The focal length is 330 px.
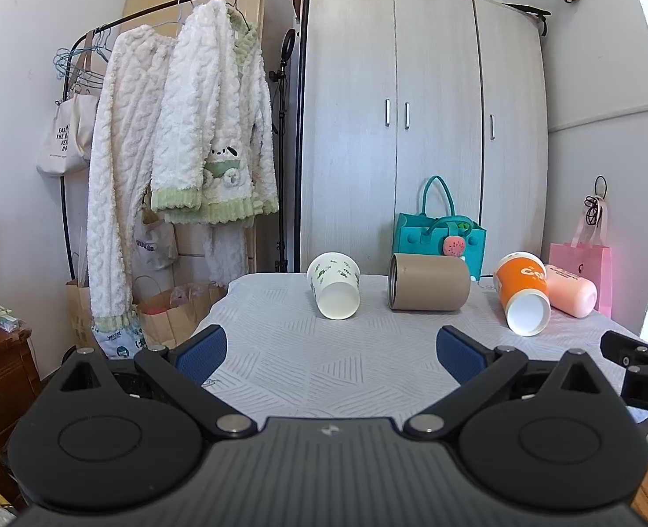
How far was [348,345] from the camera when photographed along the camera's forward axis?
330 millimetres

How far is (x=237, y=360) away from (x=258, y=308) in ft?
0.415

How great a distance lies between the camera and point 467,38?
37.39 inches

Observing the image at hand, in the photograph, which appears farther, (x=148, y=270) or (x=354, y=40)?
(x=148, y=270)

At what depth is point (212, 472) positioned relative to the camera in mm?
45

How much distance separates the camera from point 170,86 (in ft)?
1.993

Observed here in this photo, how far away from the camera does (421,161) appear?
107.1cm

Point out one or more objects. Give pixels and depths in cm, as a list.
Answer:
- wardrobe (412, 133): 104.7 cm
- brown cylinder cup (429, 287): 39.3 cm
- patterned tablecloth (324, 357): 30.7 cm
- white leaf-print cup (334, 285): 38.0 cm
- teal bag (438, 239): 93.8 cm

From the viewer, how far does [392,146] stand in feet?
3.469

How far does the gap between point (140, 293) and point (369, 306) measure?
1201 millimetres

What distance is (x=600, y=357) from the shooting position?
266 mm

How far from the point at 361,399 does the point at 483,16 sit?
1419 millimetres

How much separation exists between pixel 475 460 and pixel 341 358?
26.5cm

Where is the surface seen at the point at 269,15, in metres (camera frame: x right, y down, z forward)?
(-0.229, -1.013, 1.051)

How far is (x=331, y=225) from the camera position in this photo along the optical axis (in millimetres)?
1118

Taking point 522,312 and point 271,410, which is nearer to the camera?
point 271,410

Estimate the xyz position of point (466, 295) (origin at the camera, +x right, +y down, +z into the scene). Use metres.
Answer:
(0.184, 0.043, 0.396)

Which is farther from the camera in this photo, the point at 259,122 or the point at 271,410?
the point at 259,122
